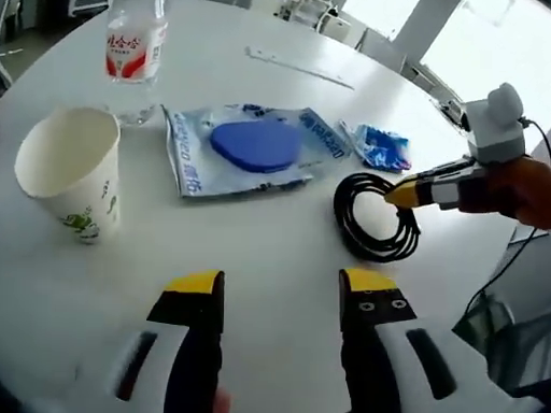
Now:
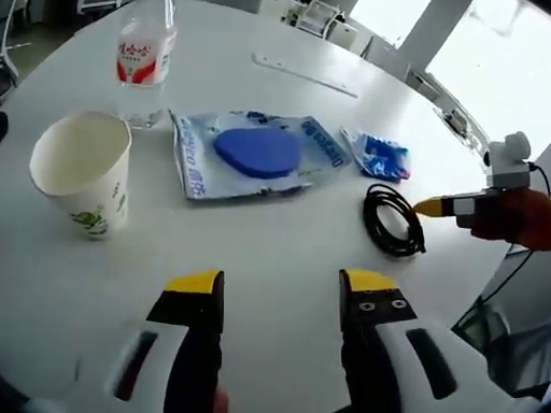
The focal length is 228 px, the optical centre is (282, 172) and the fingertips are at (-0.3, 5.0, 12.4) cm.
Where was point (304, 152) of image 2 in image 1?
[303, 144]
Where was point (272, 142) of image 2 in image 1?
[270, 135]
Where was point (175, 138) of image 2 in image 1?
[169, 133]
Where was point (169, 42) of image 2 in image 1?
[160, 33]
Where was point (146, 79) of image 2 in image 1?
[136, 72]
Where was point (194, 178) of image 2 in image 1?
[189, 174]
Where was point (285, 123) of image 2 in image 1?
[282, 115]
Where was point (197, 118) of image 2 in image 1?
[192, 114]
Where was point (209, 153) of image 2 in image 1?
[205, 148]
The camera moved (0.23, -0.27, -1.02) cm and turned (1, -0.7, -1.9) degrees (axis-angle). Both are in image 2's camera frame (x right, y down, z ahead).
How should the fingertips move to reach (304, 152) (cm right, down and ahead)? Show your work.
Match in image 1: (303, 144)
Lens distortion: small
Corrected for the turn = (303, 144) rotated by (-1, 0.7, 1.9) degrees = (307, 149)
Disparity in x = 307 - 304 = 3 px, too small to triangulate
Depth: about 28.8 cm
Right of the camera = (x - centre x) * depth / focal length = (304 - 282) * 28.8 / 228 = 2.8 cm
Down from the camera = (y - centre y) * depth / focal length = (152 - 172) * 28.8 / 228 = -2.5 cm
From the fingertips = (right, down, depth) - fingertips = (2.8, -2.5, 28.8) - (-0.3, 5.0, 12.4) = (3.1, -7.5, 16.4) cm
Between the fingers? no
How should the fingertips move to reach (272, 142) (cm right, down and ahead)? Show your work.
Match in image 1: (270, 135)
Lens distortion: small
Corrected for the turn = (270, 135) rotated by (-1, 0.7, 1.9) degrees = (274, 139)
Disparity in y = 139 - 142 = -3 px, too small to triangulate
Depth: about 27.1 cm
Right of the camera = (x - centre x) * depth / focal length = (272 - 282) * 27.1 / 228 = -1.2 cm
Down from the camera = (y - centre y) * depth / focal length = (142 - 172) * 27.1 / 228 = -3.6 cm
From the fingertips = (right, down, depth) - fingertips = (-1.2, -3.6, 27.1) - (-0.3, 5.0, 12.4) = (-0.9, -8.6, 14.7) cm
Between the fingers? no
